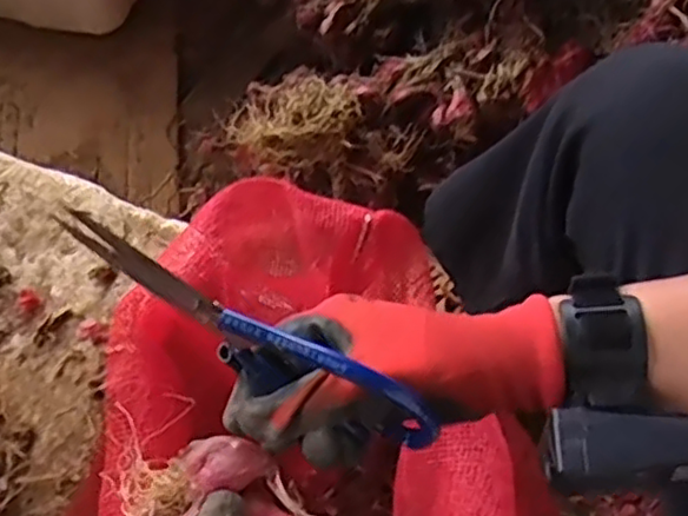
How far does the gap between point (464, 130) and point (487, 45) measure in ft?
0.422

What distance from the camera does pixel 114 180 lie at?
0.966 metres

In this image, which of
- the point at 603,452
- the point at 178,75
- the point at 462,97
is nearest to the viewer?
the point at 603,452

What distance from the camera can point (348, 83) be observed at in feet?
2.992

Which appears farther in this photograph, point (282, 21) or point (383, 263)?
point (282, 21)

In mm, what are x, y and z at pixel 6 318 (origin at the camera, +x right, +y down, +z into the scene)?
(-252, 45, 549)

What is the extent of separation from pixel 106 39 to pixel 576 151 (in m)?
0.837

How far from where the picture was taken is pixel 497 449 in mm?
516

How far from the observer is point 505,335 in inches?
13.34

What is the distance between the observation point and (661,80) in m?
0.411

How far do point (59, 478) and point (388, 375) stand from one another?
11.47 inches

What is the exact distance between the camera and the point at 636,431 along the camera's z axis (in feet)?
1.059

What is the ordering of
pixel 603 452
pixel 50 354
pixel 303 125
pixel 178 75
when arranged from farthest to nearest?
pixel 178 75 > pixel 303 125 > pixel 50 354 > pixel 603 452

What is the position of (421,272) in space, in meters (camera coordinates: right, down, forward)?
(0.061, 0.012, 0.584)

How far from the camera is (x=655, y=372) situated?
344mm

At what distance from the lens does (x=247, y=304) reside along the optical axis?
586 mm

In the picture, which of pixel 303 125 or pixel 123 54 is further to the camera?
pixel 123 54

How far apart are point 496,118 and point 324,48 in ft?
0.802

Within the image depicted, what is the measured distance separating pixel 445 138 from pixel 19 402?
1.976ft

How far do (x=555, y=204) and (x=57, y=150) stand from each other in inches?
29.29

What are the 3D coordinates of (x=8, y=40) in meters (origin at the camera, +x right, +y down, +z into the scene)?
(-0.486, -0.315, 1.067)

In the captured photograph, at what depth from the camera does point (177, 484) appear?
1.168 feet
